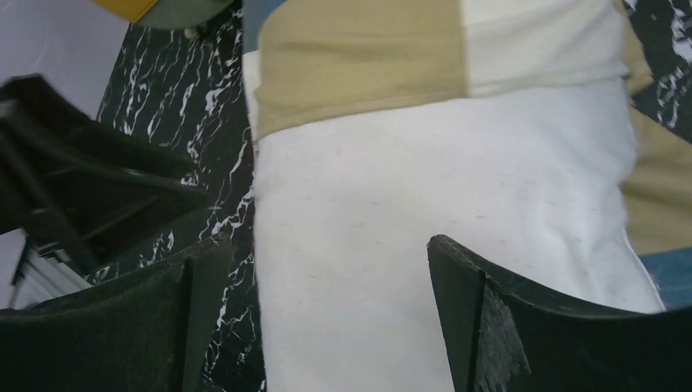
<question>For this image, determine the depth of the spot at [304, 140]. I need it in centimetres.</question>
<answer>Approximately 23.7 cm</answer>
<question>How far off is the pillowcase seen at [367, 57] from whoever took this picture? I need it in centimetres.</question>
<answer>Approximately 22.1 cm</answer>
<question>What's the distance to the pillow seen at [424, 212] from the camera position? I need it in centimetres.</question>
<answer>Approximately 20.7 cm</answer>
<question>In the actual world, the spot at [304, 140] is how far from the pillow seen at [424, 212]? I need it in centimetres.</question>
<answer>Approximately 9.3 cm</answer>
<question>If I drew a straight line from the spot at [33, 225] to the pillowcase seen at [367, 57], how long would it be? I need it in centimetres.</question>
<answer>Approximately 21.5 cm</answer>
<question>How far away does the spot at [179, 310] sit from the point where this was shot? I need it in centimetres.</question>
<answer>Approximately 10.1 cm</answer>
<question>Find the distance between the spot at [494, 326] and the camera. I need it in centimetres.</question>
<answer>Approximately 8.5 cm</answer>
